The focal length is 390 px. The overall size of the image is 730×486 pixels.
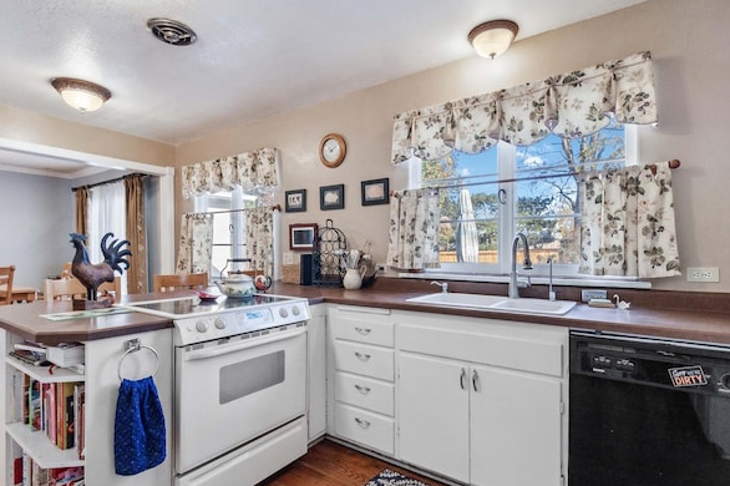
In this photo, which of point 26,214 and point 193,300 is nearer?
point 193,300

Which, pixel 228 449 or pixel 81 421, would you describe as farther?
pixel 228 449

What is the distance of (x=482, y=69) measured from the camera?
251cm

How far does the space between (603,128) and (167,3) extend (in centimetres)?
236

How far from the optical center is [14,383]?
170 cm

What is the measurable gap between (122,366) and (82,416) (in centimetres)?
23

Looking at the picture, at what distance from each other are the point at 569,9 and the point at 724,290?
158cm

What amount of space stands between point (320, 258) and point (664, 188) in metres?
2.23

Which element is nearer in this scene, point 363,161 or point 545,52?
point 545,52

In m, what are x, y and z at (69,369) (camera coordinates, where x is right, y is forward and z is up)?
(-1.13, 1.46, -0.48)

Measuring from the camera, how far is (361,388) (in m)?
2.25

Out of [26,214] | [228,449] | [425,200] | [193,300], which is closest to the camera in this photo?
[228,449]

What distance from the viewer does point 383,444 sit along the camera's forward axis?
85.1 inches

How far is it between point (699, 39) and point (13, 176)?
825 cm

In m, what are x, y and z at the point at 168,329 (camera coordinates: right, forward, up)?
(-0.84, 1.63, -0.37)

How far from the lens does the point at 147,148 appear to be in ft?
13.9

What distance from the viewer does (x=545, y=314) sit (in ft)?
5.60

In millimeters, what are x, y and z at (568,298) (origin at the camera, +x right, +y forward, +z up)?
(1114, 2159, -305)

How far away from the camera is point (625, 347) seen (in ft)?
4.92

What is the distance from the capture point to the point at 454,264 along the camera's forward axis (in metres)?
2.65

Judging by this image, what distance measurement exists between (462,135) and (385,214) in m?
0.78

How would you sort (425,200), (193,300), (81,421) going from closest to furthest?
(81,421) → (193,300) → (425,200)

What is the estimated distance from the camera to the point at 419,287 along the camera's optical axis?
2702 millimetres
